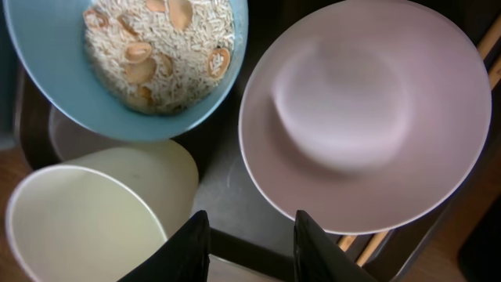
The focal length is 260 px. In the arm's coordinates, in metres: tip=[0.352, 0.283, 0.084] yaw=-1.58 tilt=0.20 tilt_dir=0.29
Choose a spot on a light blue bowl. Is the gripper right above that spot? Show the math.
Light blue bowl: at (45, 24)
Where the gripper would land: (253, 183)
Error right in the picture ≈ -0.117 m
Error up in the picture ≈ 0.085 m
Picture right, in the arm's axes = (cos(yaw), sin(yaw)) = (cos(-1.58), sin(-1.58)) = (-0.009, -1.000)
Picture up, in the arm's axes = (-sin(yaw), cos(yaw)) = (1.000, -0.009)
Move = error right × picture right + error up × picture up = -0.117 × (-0.009, -1.000) + 0.085 × (1.000, -0.009) = (0.086, 0.116) m
New position = tip + move = (0.352, 0.283) + (0.086, 0.116) = (0.438, 0.399) m
Length of the move = √(0.086² + 0.116²) = 0.144 m
Lined up (within 0.02 m)? 0.144 ≥ 0.02, so no
